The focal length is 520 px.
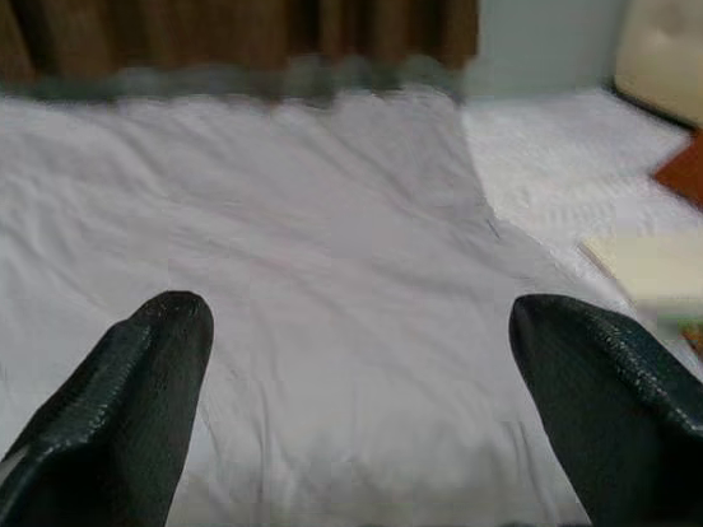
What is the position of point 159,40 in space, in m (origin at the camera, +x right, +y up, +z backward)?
(-0.393, 0.458, -1.046)

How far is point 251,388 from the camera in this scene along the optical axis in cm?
47.1

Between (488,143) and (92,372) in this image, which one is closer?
(92,372)

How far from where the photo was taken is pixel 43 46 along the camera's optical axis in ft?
3.384

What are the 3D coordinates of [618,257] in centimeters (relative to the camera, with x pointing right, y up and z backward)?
(34.7, 0.7, -68.2)

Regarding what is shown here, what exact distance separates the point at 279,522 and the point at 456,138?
30.08 inches

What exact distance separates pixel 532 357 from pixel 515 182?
83.1cm

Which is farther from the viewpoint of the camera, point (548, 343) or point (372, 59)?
point (372, 59)

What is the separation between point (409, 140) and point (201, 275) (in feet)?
1.696

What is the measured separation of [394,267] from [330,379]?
186 mm

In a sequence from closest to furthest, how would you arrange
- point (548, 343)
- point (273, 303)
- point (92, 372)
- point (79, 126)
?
1. point (92, 372)
2. point (548, 343)
3. point (273, 303)
4. point (79, 126)

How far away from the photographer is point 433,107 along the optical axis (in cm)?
110.9

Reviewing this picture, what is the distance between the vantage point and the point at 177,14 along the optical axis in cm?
103.1

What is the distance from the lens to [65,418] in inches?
2.36

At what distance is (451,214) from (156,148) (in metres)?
0.552

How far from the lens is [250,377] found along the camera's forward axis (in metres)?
0.482

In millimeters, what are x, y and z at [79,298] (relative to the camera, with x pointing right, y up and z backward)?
(-313, -40, -579)

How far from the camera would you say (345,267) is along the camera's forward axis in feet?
2.043

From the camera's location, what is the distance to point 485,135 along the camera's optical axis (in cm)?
105.4

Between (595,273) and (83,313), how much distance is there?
2.010ft

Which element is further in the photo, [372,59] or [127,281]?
[372,59]

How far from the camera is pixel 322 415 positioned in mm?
452

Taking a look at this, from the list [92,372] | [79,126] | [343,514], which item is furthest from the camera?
[79,126]
